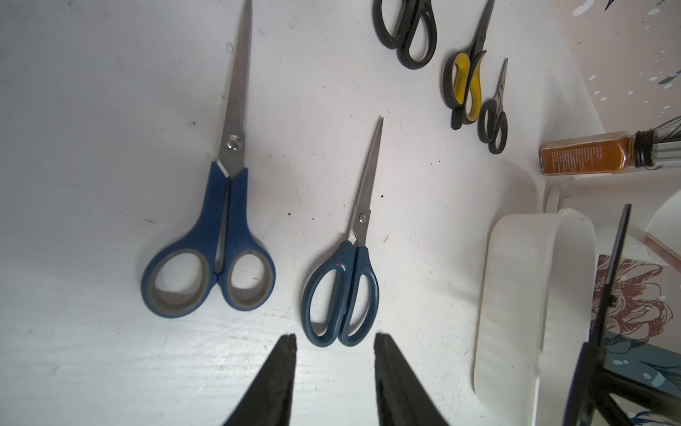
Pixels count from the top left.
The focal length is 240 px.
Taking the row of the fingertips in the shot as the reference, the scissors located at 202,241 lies above it.
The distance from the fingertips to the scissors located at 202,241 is 87 mm.
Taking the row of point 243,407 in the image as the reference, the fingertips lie above it.
